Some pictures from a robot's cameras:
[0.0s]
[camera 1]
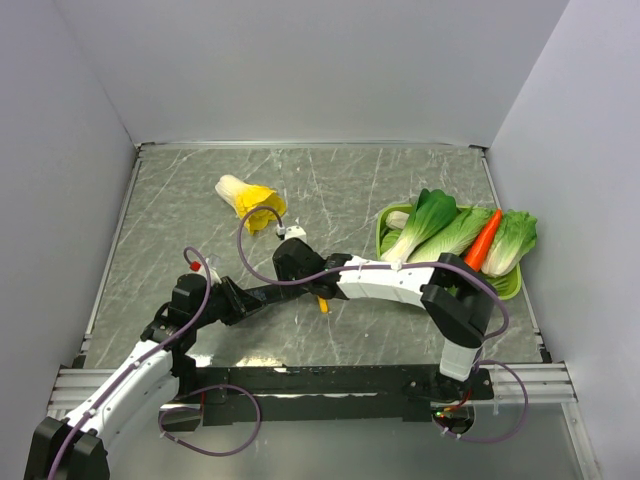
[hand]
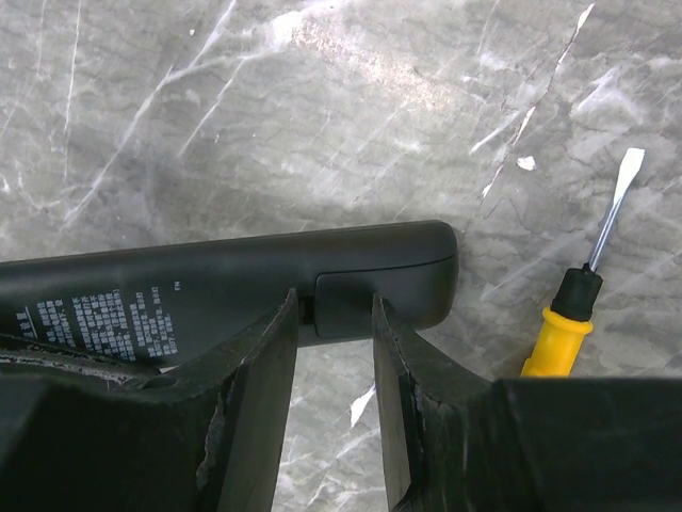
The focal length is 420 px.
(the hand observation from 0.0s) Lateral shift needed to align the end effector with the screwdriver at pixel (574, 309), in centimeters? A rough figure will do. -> It comes to 9cm right.
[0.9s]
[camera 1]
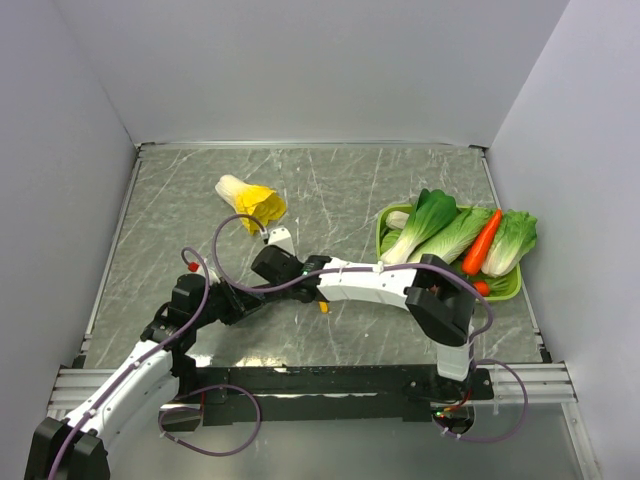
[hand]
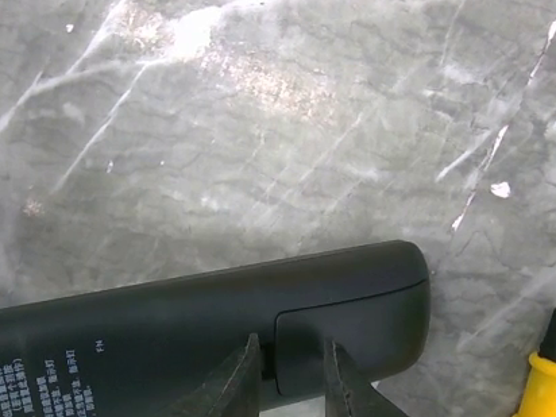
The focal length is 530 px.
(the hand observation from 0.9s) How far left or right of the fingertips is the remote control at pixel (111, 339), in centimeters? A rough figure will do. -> Close to 5cm left.
